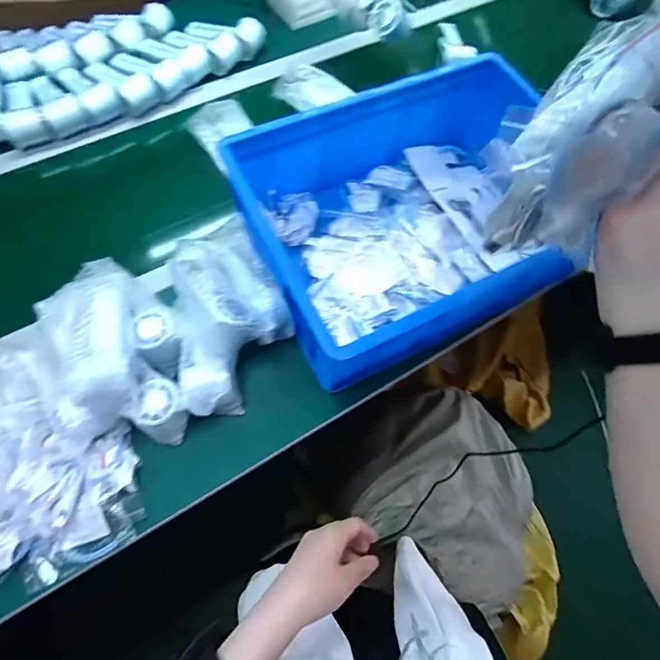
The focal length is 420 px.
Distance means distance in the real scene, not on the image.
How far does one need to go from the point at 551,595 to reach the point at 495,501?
38.2 centimetres

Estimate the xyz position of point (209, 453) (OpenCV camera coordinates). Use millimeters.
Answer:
(-160, 164, 565)

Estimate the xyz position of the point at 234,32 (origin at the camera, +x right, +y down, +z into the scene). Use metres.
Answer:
(-0.183, -0.574, 0.805)

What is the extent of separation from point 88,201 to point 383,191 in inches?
30.03

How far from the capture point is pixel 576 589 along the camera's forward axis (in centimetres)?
107.6

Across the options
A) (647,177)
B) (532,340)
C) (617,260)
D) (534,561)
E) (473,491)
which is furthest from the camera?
(532,340)

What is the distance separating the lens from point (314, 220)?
69.4 cm

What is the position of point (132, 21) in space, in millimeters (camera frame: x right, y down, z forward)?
(-388, -605, 815)

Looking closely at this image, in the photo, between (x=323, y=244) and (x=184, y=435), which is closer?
(x=184, y=435)

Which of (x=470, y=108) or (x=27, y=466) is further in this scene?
(x=470, y=108)

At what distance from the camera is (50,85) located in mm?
761

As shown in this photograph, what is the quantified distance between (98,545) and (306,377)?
32.1 centimetres

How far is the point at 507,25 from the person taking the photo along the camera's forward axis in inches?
44.24

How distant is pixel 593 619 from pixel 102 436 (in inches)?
46.06

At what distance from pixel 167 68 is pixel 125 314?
494mm

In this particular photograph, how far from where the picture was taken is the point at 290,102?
78.3 centimetres

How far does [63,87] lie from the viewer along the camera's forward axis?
0.760 meters

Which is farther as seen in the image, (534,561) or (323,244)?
(534,561)

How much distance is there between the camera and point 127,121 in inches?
29.91

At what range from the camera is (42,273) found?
3.345 ft

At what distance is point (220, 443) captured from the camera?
22.55 inches

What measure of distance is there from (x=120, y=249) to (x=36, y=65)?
44.1 centimetres

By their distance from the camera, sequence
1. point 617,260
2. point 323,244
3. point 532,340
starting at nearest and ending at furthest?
point 617,260
point 323,244
point 532,340
